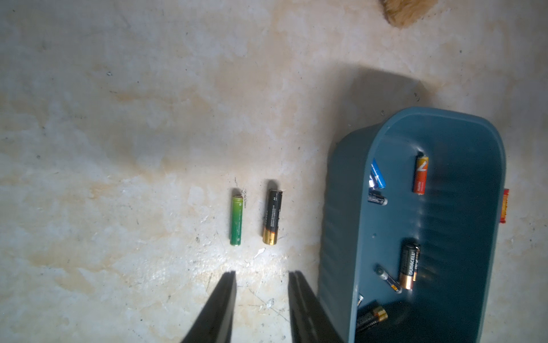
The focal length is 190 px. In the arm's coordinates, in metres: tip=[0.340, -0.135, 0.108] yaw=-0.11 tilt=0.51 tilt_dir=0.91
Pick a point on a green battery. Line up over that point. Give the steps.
Green battery: at (237, 199)
Where the gripper would land: (241, 227)
Offset right in the picture ≈ -0.004 m
Offset up in the picture ≈ 0.024 m
Picture right, in the arm's axes = (cos(yaw), sin(yaw)) = (cos(-0.11), sin(-0.11)) = (0.994, -0.110)
Picture up, in the arm's axes = (-sin(yaw), cos(yaw)) = (0.110, 0.994)
Move = offset right × picture right + offset up × picture up = -0.004 × (0.994, -0.110) + 0.024 × (0.110, 0.994) = (-0.001, 0.024) m
Goal = tip + move = (0.340, -0.135) + (-0.001, 0.024) = (0.339, -0.111) m
Distance to move = √((-0.001)² + 0.024²) = 0.024 m
Lined up before moving (within 0.02 m)? 0.024 ≥ 0.02, so no
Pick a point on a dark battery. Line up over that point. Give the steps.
Dark battery: at (274, 194)
Where the gripper would land: (241, 227)
Offset right in the picture ≈ 0.031 m
Offset up in the picture ≈ 0.027 m
Picture right, in the arm's axes = (cos(yaw), sin(yaw)) = (cos(-0.11), sin(-0.11)) = (0.994, -0.110)
Picture up, in the arm's axes = (-sin(yaw), cos(yaw)) = (0.110, 0.994)
Move = offset right × picture right + offset up × picture up = 0.031 × (0.994, -0.110) + 0.027 × (0.110, 0.994) = (0.034, 0.023) m
Goal = tip + move = (0.340, -0.135) + (0.034, 0.023) = (0.374, -0.112) m
Distance to move = √(0.034² + 0.023²) = 0.041 m
Lined up before moving (within 0.02 m)? 0.041 ≥ 0.02, so no
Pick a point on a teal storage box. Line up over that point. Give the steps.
Teal storage box: at (449, 218)
Where the gripper would land: (241, 227)
Offset right in the picture ≈ 0.238 m
Offset up in the picture ≈ -0.005 m, after correcting for the viewing angle (in raw pixels, the point is above the landing spot)
Picture right, in the arm's axes = (cos(yaw), sin(yaw)) = (cos(-0.11), sin(-0.11)) = (0.994, -0.110)
Picture up, in the arm's axes = (-sin(yaw), cos(yaw)) = (0.110, 0.994)
Move = offset right × picture right + offset up × picture up = 0.238 × (0.994, -0.110) + (-0.005) × (0.110, 0.994) = (0.236, -0.031) m
Goal = tip + move = (0.340, -0.135) + (0.236, -0.031) = (0.576, -0.166) m
Distance to move = √(0.236² + (-0.031)²) = 0.238 m
Lined up before moving (within 0.02 m)? 0.238 ≥ 0.02, so no
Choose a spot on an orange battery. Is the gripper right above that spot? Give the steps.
Orange battery: at (421, 168)
Where the gripper would land: (241, 227)
Offset right in the picture ≈ 0.215 m
Offset up in the picture ≈ 0.049 m
Picture right, in the arm's axes = (cos(yaw), sin(yaw)) = (cos(-0.11), sin(-0.11)) = (0.994, -0.110)
Picture up, in the arm's axes = (-sin(yaw), cos(yaw)) = (0.110, 0.994)
Move = offset right × picture right + offset up × picture up = 0.215 × (0.994, -0.110) + 0.049 × (0.110, 0.994) = (0.219, 0.025) m
Goal = tip + move = (0.340, -0.135) + (0.219, 0.025) = (0.559, -0.110) m
Distance to move = √(0.219² + 0.025²) = 0.220 m
Lined up (within 0.02 m)? 0.220 ≥ 0.02, so no
